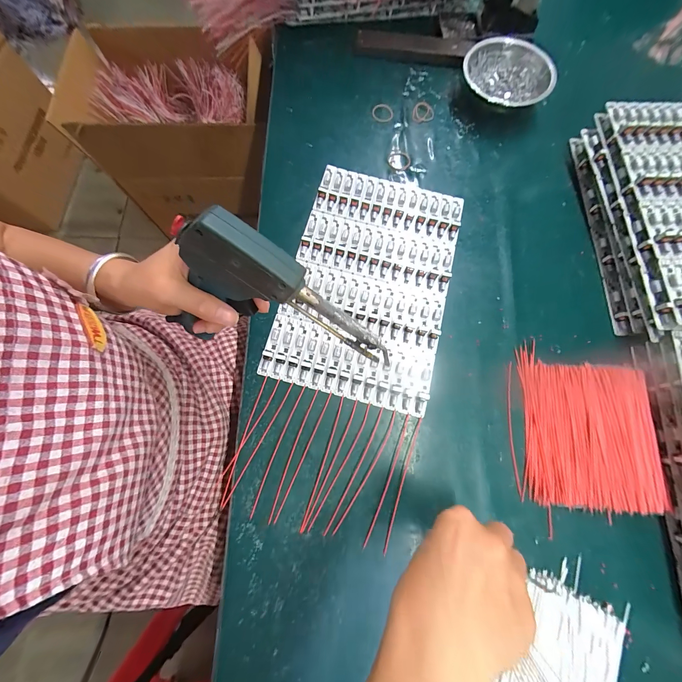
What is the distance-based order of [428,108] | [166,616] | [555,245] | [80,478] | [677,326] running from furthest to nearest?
[166,616] > [428,108] > [555,245] > [677,326] > [80,478]

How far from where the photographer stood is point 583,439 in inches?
11.98

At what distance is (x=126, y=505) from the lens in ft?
0.72

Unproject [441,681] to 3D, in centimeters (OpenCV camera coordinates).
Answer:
(5.1, 17.3, 14.7)

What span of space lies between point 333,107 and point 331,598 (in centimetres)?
65.8

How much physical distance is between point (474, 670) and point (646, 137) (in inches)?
21.11

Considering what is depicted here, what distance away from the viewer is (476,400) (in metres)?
0.33

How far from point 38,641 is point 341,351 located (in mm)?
1270

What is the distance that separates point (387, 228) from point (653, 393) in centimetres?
35.5

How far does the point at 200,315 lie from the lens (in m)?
0.24

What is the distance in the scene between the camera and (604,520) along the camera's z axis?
0.30 m

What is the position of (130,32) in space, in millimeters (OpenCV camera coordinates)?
(-620, -911, 851)

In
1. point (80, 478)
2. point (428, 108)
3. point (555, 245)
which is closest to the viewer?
point (80, 478)

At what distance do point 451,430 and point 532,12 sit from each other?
60.7 centimetres

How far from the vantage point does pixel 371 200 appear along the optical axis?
0.38 meters

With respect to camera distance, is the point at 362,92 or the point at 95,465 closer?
the point at 95,465

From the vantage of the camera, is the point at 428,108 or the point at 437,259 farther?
the point at 428,108

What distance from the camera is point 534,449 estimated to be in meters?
0.31

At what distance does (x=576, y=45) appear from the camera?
468 millimetres

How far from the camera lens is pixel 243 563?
0.916 feet

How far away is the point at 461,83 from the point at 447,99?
32mm

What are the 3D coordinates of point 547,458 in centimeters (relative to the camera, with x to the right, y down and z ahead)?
(22.0, 12.5, 30.7)
